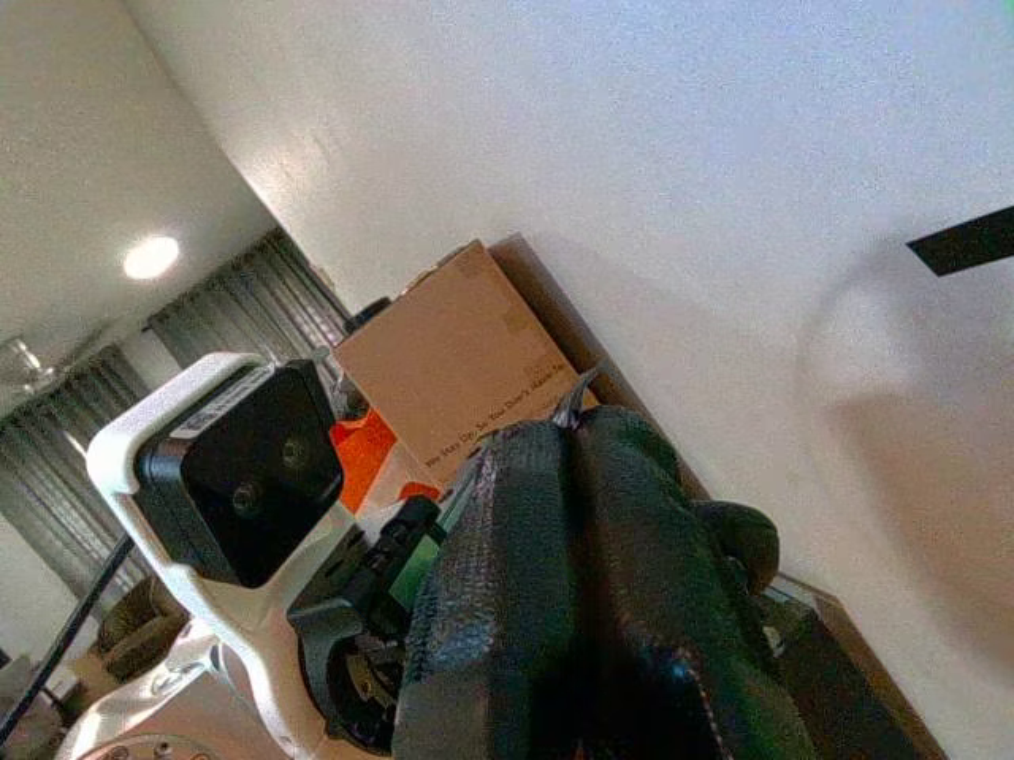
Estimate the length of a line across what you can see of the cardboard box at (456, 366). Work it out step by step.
Real span ≈ 18.2 cm
Opposite edges: (386, 420), (530, 311)
Apparent span = √((530 − 386)² + (420 − 311)²) = 181 px
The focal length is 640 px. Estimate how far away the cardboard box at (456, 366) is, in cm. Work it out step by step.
Depth = focal length × real span / apparent span = 640 × 18.2 / 181 = 64.4 cm
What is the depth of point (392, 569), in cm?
15.1
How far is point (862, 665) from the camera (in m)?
0.55
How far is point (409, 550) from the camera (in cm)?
15.7
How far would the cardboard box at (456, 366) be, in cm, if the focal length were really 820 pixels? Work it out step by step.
Depth = focal length × real span / apparent span = 820 × 18.2 / 181 = 82.5 cm
